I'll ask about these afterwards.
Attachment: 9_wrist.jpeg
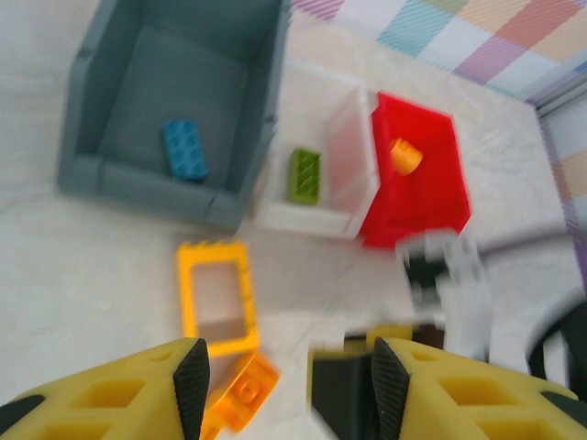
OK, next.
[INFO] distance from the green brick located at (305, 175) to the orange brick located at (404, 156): 153 millimeters
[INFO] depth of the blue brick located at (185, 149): 362 millimeters
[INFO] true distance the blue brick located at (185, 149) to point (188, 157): 9 millimeters
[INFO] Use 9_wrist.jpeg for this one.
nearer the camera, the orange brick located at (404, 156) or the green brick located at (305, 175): the green brick
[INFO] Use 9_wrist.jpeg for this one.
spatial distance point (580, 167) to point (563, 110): 125 millimeters
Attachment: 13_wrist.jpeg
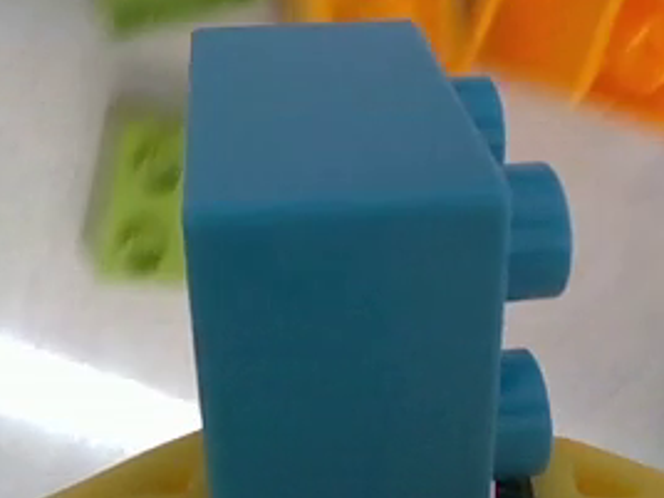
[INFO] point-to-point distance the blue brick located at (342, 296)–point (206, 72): 24 millimeters
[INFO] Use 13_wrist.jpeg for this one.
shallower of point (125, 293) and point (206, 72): point (206, 72)
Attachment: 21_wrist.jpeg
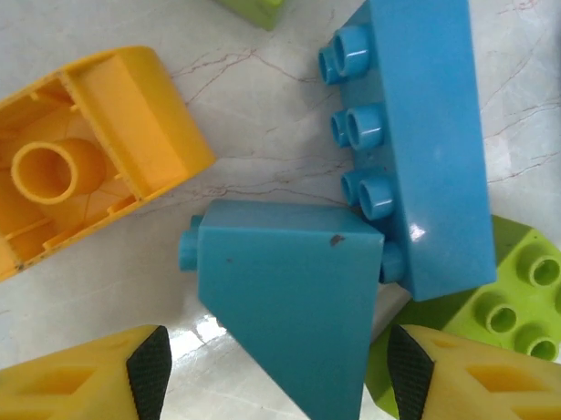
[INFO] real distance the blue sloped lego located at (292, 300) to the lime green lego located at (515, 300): 64 millimeters
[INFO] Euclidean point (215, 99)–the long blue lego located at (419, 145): 54 millimeters
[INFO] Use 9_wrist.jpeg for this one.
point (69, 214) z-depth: 320 millimeters
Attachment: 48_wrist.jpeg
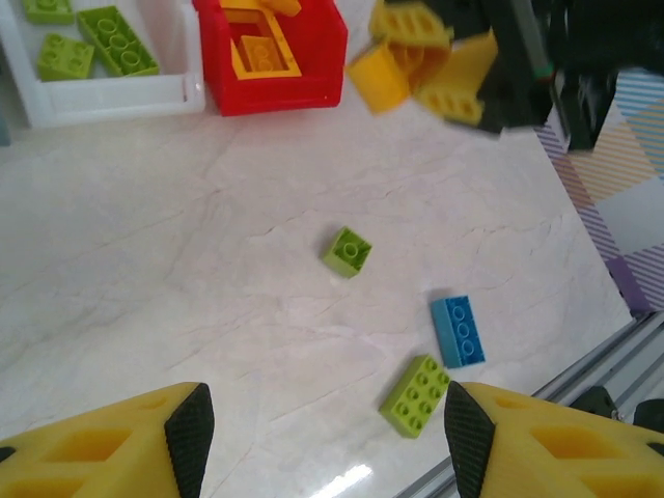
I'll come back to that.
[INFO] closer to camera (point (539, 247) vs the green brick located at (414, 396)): the green brick located at (414, 396)
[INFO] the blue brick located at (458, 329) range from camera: 373 millimeters
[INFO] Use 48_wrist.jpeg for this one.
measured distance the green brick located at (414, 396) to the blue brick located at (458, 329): 78 millimeters
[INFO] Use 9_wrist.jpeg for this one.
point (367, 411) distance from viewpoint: 198 millimeters
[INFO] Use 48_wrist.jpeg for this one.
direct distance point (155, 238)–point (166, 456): 262 millimeters
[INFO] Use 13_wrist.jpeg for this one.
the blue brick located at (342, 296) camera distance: 56 millimeters
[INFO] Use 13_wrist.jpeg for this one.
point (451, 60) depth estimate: 197 millimeters
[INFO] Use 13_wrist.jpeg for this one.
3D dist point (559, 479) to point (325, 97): 36 millimeters
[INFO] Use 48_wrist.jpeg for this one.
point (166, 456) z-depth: 68 millimeters
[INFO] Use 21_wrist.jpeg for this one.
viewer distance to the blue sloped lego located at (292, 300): 76 millimeters
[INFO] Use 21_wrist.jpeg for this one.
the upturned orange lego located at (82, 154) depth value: 80 millimeters
